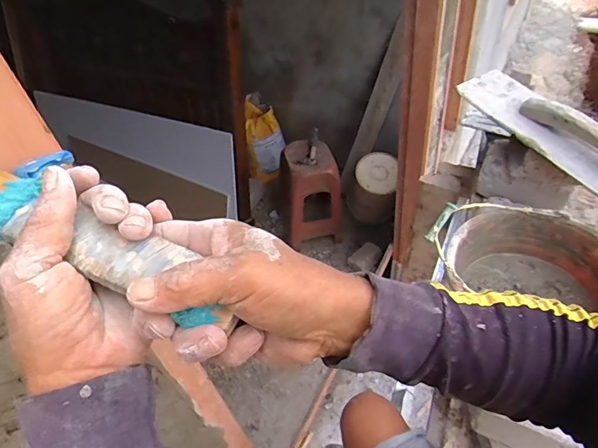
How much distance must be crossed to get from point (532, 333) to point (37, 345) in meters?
0.315

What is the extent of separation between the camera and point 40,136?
336 millimetres

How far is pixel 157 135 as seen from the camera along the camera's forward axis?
2708 mm

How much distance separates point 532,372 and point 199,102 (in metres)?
2.362

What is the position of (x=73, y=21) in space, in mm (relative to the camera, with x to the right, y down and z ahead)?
(-1234, -1112, 2468)

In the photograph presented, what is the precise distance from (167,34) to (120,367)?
228.7cm

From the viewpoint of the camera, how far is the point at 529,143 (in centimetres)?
85.0

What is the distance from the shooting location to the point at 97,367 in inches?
10.31

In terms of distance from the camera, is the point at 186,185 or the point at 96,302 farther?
the point at 186,185

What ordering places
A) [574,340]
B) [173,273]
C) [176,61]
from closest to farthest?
[173,273]
[574,340]
[176,61]

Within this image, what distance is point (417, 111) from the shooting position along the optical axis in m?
1.504

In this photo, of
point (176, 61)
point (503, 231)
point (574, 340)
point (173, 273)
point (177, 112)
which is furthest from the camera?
point (177, 112)

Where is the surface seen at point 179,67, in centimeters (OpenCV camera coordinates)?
(-62.4, -81.8, 232.1)

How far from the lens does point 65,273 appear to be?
0.255m

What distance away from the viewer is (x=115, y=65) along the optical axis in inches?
99.69

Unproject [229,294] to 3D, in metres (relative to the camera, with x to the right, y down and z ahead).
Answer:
(-0.037, 0.038, 0.238)

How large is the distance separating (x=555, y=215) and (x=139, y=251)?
2.336 ft

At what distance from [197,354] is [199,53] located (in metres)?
2.135

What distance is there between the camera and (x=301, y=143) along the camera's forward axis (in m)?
2.370

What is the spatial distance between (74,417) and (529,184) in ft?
3.103

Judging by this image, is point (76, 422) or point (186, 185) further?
point (186, 185)

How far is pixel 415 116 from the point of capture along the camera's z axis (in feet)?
5.013
